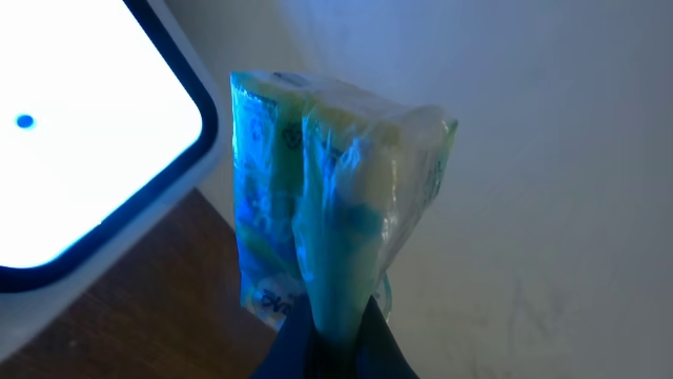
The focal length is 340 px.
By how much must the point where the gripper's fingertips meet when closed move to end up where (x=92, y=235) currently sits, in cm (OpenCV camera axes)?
(-7.4, -2.0, 0.9)

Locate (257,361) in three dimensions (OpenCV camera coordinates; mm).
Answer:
(-58, 131, 256)

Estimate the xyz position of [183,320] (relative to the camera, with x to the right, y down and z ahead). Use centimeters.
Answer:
(-9.1, 8.0, 20.6)

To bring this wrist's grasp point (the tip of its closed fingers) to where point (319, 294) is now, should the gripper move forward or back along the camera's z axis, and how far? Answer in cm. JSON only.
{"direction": "back", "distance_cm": 2.3}

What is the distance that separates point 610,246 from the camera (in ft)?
0.627

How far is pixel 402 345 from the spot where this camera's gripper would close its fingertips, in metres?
0.260

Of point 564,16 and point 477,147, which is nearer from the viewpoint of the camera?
point 564,16

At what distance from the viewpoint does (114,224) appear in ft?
0.356

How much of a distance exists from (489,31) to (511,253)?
0.136 m

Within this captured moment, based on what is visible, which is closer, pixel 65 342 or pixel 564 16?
pixel 564 16

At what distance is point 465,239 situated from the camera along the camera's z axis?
210mm

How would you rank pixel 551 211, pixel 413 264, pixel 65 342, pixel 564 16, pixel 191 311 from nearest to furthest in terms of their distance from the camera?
pixel 564 16, pixel 65 342, pixel 551 211, pixel 191 311, pixel 413 264

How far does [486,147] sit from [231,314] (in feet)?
0.648

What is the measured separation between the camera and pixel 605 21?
0.127m

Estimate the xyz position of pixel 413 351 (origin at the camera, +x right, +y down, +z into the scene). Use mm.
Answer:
(76, 154, 321)

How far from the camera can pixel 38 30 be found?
0.094 m

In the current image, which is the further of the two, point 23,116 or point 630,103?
point 630,103

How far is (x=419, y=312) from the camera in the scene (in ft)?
0.905

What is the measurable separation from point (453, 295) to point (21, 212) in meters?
0.246

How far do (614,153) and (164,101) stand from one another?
193mm

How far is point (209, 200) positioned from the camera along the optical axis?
0.236 metres

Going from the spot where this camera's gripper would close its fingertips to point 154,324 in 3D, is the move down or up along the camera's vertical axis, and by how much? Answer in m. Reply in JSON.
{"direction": "down", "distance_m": 0.041}

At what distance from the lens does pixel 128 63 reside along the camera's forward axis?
0.112 meters

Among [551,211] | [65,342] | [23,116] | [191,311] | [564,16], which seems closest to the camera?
[23,116]

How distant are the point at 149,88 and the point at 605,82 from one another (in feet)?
0.578

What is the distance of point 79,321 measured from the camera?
0.157m
